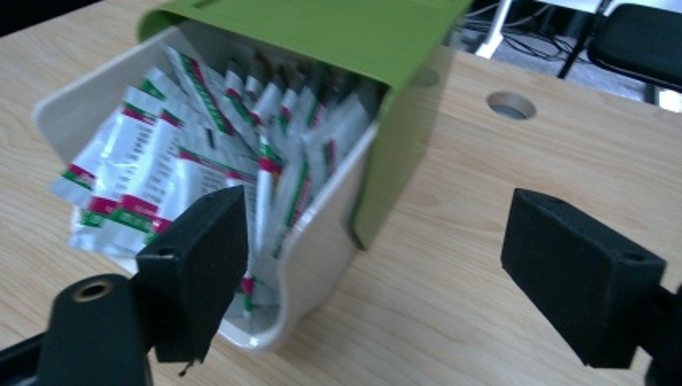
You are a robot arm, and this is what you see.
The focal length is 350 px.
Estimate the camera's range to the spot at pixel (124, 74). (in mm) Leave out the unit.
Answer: 177
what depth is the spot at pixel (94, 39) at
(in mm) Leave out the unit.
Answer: 414
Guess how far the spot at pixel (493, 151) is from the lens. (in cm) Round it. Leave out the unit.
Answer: 31
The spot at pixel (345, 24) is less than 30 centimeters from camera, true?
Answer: yes
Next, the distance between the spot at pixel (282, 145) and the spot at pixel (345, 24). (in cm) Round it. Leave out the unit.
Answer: 8
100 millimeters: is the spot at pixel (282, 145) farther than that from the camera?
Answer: yes
